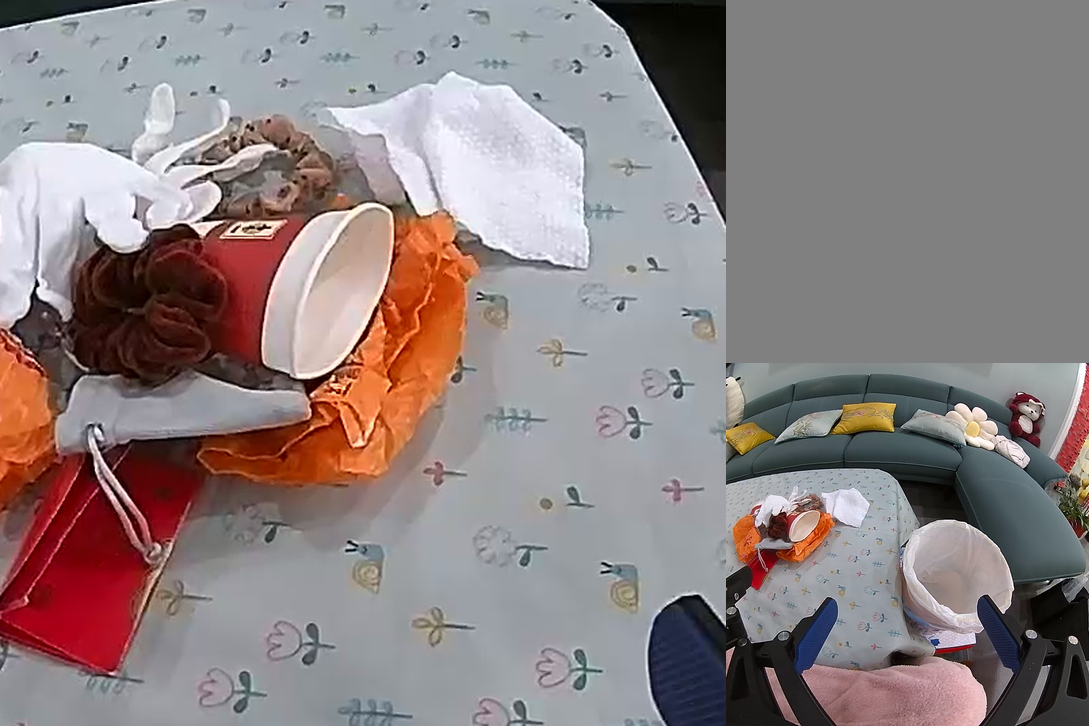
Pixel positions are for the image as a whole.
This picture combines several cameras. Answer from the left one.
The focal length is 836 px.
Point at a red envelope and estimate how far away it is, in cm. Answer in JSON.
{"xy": [102, 556], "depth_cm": 31.6}
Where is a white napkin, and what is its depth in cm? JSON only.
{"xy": [488, 164], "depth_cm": 40.4}
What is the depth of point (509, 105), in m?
0.409
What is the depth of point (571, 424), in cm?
33.5
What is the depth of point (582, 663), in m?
0.277
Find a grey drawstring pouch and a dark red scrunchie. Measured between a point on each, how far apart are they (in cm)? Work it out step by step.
Grey drawstring pouch: pixel (169, 414), depth ≈ 31.5 cm
Dark red scrunchie: pixel (156, 300), depth ≈ 33.0 cm
Difference across the image ≈ 4.6 cm
Depth difference = 33.0 - 31.5 = 1.5 cm
Distance = sqrt(difference across the image^2 + depth difference^2) = sqrt(4.6^2 + 1.5^2) = 4.8 cm
